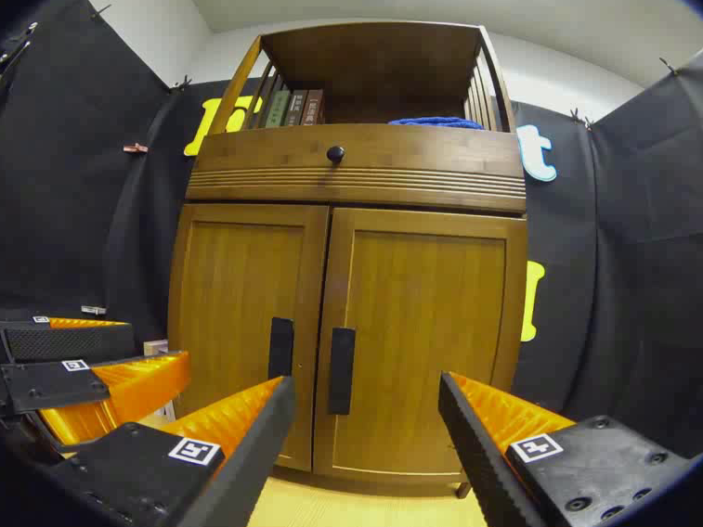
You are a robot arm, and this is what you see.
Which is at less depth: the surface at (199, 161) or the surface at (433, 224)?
surface at (433, 224)

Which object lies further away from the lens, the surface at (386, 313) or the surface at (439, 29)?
surface at (439, 29)

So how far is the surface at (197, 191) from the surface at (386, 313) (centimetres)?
38.9

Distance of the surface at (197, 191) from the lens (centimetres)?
45.8

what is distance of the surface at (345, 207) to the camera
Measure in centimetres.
42.0

